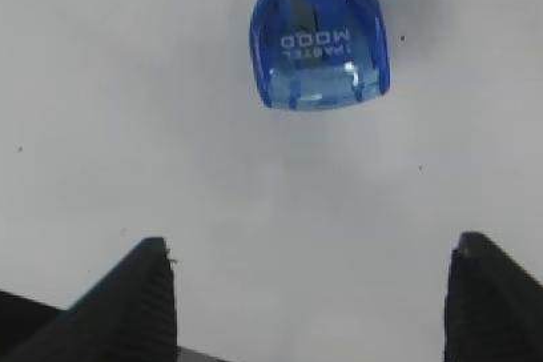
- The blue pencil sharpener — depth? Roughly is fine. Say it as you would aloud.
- seven inches
